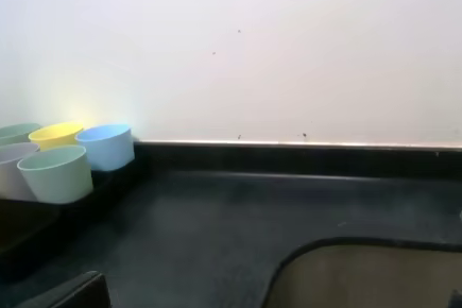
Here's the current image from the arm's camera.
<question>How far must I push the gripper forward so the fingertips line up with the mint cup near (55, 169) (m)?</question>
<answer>0.283 meters</answer>
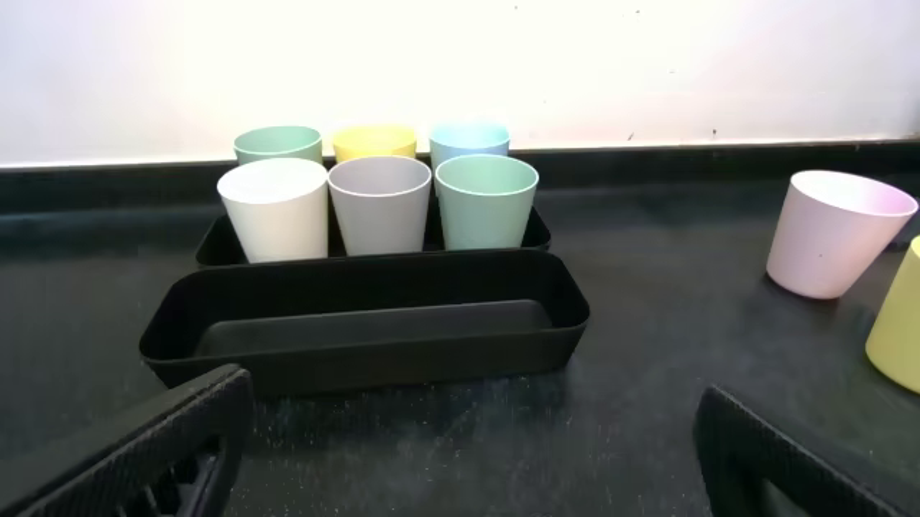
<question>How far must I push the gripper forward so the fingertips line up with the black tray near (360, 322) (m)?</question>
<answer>0.196 meters</answer>
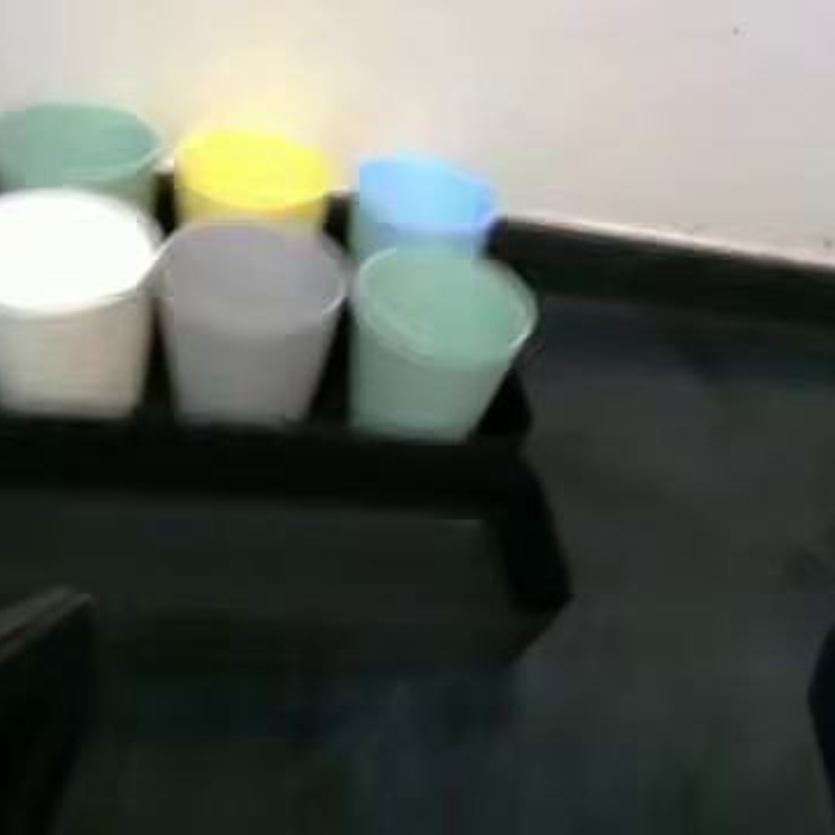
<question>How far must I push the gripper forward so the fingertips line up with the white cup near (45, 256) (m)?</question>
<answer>0.194 meters</answer>
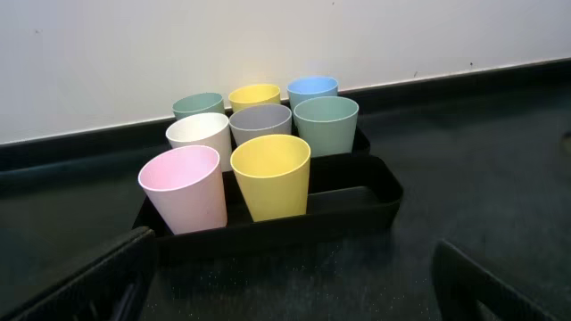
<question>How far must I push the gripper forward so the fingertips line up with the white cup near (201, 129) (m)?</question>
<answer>0.259 meters</answer>
